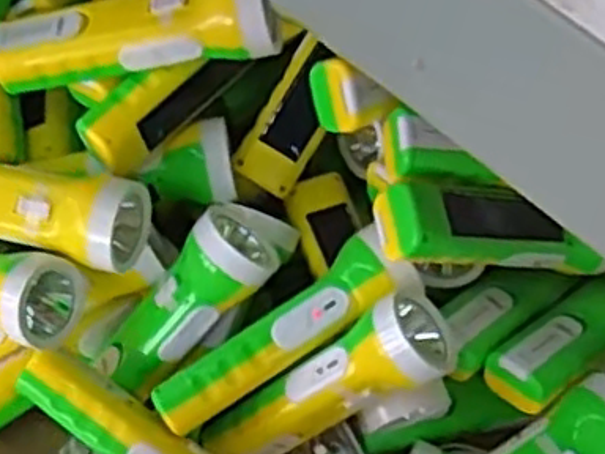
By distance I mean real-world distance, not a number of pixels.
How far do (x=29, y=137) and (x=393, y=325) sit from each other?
0.27 m

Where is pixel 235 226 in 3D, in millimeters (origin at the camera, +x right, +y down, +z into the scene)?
(-40, 0, 545)

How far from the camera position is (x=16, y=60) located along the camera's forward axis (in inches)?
20.99

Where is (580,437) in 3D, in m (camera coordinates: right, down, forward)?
(0.156, 0.119, 0.535)

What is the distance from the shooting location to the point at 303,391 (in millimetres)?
532

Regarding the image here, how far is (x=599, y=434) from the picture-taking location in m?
0.54

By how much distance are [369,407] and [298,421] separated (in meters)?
0.04

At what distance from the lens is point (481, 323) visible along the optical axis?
578 millimetres

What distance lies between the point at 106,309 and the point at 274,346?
0.12 metres

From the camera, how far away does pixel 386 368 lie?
1.648ft

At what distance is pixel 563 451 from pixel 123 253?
10.86 inches

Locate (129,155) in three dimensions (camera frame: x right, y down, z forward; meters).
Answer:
(-0.102, -0.042, 0.545)

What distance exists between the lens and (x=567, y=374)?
1.842ft

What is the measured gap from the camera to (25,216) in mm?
512

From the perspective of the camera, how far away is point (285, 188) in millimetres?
592

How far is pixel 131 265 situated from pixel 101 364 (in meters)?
0.07

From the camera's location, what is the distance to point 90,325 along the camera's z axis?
58.0 centimetres

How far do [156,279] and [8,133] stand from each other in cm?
13.4
